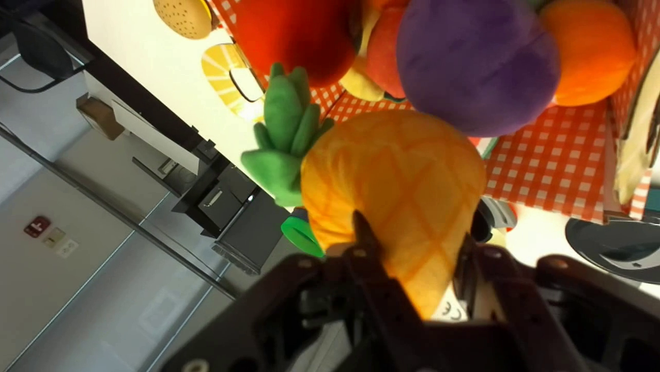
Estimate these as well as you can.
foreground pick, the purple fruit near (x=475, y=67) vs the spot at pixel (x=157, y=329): the purple fruit near (x=475, y=67)
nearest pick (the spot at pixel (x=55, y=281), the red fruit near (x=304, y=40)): the red fruit near (x=304, y=40)
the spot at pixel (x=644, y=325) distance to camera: 110 mm
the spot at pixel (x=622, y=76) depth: 173 mm
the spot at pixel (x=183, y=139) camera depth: 2194 mm
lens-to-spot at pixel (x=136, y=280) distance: 2482 mm
